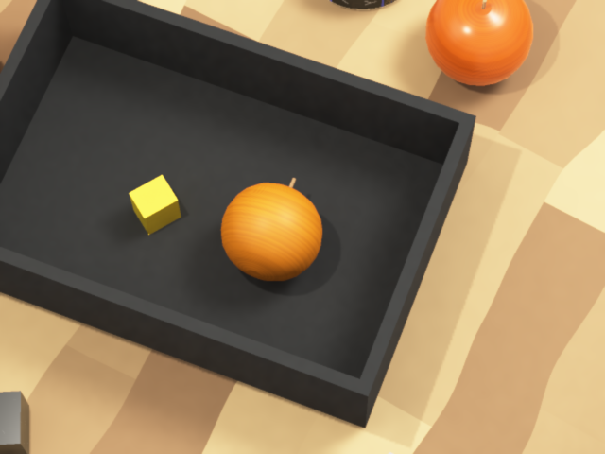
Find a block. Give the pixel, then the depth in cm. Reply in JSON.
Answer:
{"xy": [155, 204], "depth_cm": 112.8}

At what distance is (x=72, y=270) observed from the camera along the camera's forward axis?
1.144 meters

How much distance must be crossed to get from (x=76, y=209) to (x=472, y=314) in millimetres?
276

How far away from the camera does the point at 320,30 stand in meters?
1.211

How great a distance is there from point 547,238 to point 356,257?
0.424 ft

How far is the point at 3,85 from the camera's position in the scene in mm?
1115

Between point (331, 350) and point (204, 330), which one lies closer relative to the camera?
point (204, 330)

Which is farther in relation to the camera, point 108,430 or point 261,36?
point 261,36

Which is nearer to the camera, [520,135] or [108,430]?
[108,430]

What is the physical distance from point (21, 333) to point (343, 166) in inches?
9.61

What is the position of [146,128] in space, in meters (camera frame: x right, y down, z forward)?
(-0.107, -0.068, 1.182)

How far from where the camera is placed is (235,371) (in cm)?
109.8

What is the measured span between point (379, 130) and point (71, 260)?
225 millimetres

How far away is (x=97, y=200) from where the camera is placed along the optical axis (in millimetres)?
1162

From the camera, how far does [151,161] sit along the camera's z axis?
3.846ft

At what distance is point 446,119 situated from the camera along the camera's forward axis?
3.622ft

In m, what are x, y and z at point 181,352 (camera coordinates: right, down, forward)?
(-0.078, 0.081, 1.106)

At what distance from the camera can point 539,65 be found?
3.933 ft
